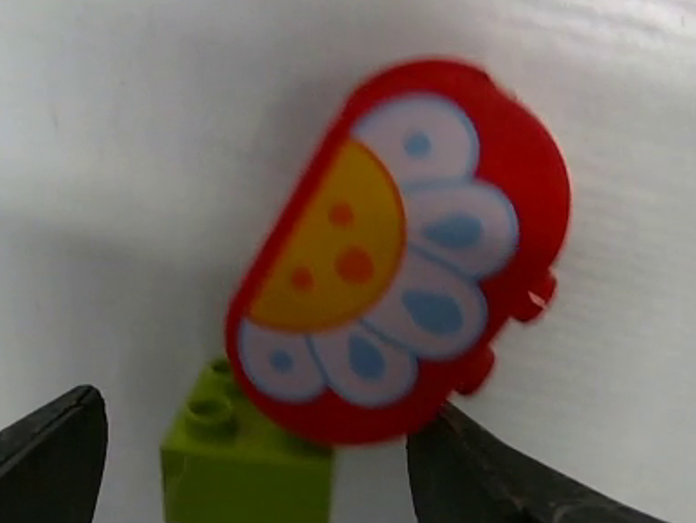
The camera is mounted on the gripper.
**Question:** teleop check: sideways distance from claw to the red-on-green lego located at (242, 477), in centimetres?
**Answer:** left: 0.1

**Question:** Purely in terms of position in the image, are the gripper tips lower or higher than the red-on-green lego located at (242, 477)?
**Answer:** higher

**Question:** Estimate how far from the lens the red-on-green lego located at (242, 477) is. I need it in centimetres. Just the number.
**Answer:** 12.6

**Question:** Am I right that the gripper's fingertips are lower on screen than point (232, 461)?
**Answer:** no

